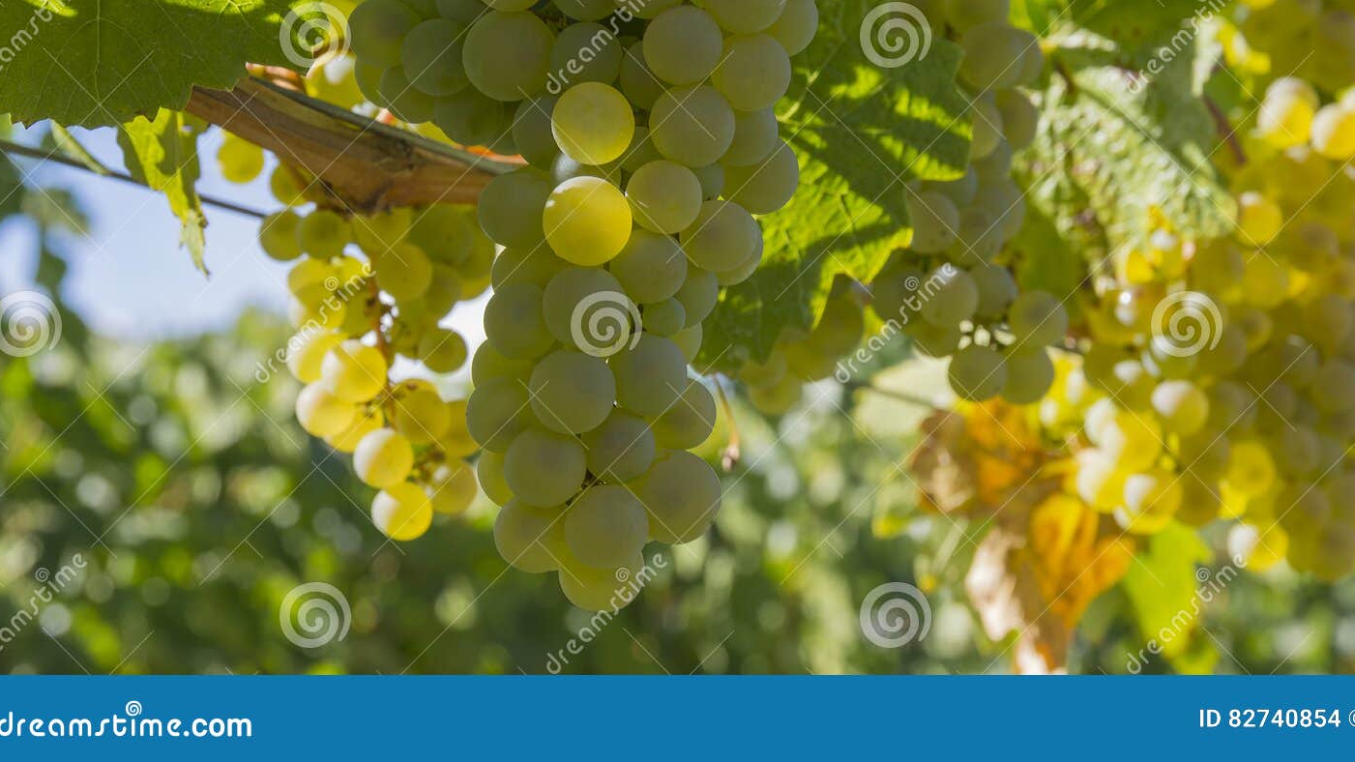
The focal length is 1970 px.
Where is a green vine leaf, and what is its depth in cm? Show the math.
Pixel: (848, 165)
Edge pixels: (755, 357), (916, 22)
Size in the image = √((916 − 755)² + (357 − 22)²) = 372 px
True size ≈ 7.6 cm
Distance from the camera = focal length × true size ÷ size in the image = 1970 × 7.6 ÷ 372 = 40.2 cm
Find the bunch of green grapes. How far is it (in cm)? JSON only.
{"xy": [612, 109], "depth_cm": 31.7}
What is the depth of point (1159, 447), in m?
0.524
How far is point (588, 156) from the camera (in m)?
0.319
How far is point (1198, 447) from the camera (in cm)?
52.1
